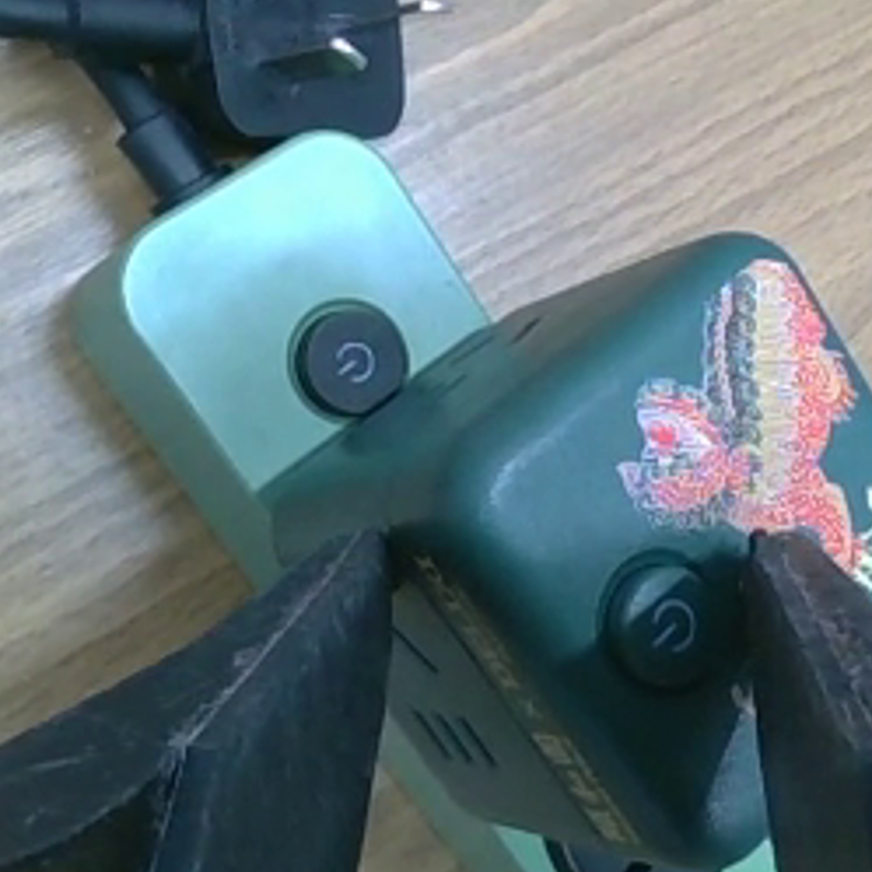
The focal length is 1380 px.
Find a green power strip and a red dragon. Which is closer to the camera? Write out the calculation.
Green power strip: pixel (183, 316), depth ~ 18.3 cm
Red dragon: pixel (737, 446), depth ~ 14.9 cm
Compare the depths: 14.9 < 18.3
Closer: red dragon
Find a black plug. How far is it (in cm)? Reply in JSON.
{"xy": [302, 1], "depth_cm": 20.0}
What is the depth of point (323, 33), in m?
0.203
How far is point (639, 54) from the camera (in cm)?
25.8
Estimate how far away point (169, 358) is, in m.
0.182
